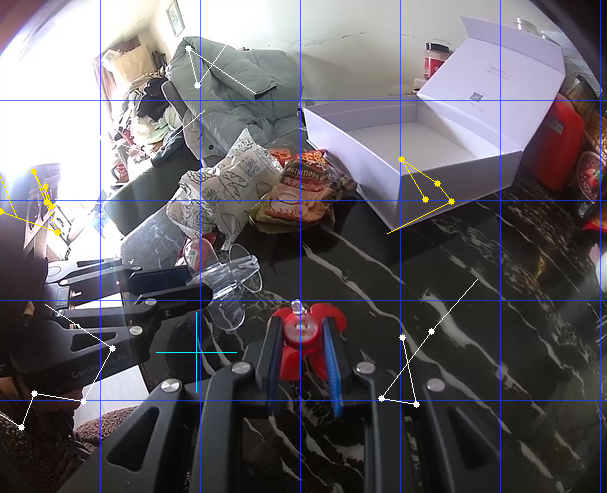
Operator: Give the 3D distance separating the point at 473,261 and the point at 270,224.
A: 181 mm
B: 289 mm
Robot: A
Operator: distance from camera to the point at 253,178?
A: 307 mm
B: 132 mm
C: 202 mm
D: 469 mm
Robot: C
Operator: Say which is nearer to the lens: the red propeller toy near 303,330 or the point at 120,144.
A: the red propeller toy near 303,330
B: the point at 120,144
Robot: A
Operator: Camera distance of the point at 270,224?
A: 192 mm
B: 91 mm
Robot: A
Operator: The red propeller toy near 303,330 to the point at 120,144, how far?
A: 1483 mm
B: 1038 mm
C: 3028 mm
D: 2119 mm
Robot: C
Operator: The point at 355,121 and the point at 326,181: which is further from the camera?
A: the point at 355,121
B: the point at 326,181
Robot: A
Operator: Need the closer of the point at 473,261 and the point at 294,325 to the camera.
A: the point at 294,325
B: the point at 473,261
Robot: A
